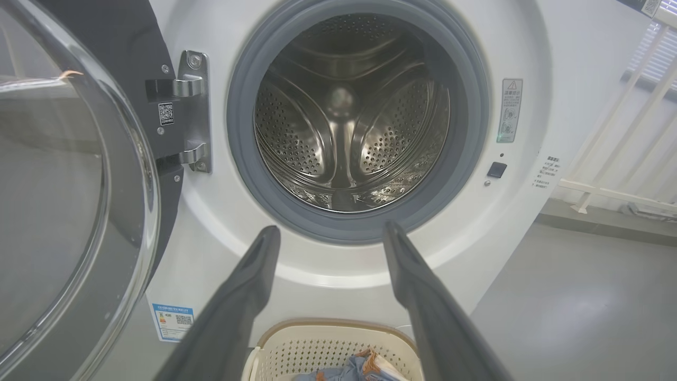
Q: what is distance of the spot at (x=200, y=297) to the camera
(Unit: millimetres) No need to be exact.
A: 415mm
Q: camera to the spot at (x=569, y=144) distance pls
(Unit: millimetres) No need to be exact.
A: 330mm
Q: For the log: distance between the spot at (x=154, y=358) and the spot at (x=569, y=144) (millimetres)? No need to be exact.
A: 740mm
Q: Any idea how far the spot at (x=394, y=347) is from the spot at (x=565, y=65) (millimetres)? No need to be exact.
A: 486mm
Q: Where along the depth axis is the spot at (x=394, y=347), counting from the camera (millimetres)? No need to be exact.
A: 460mm
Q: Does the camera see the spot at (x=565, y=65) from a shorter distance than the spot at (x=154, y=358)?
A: yes
